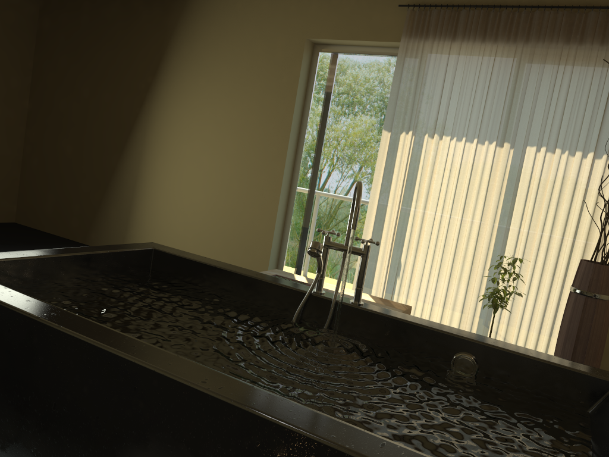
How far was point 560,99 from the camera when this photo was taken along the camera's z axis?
3.59 meters

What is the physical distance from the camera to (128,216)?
549 cm

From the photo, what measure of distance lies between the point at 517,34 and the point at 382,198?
1511 mm

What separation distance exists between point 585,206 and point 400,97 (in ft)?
5.06

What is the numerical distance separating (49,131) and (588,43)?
5.44m

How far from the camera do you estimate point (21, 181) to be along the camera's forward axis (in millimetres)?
6290

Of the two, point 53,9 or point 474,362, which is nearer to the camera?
point 474,362

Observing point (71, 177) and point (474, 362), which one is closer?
point (474, 362)

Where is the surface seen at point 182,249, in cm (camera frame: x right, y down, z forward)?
(-120, 28, 517)

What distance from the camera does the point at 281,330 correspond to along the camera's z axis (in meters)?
1.90

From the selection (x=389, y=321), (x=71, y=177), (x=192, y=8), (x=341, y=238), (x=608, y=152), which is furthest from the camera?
(x=71, y=177)

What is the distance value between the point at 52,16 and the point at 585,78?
552cm

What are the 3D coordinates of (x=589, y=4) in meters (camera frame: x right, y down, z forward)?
(1.91, -1.45, 3.54)

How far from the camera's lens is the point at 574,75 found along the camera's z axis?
3.56 m

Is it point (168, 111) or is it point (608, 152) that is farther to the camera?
point (168, 111)

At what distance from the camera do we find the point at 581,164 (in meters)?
3.52

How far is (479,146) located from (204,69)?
8.79 feet

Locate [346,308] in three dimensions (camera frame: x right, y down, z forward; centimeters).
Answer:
(16, 33, 197)

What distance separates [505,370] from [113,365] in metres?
1.22

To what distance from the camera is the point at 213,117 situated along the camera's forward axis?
16.3 feet

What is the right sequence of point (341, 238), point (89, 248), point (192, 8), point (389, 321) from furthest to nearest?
point (192, 8) > point (341, 238) > point (89, 248) > point (389, 321)

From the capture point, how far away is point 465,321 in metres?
3.88

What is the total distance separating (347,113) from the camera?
178 inches
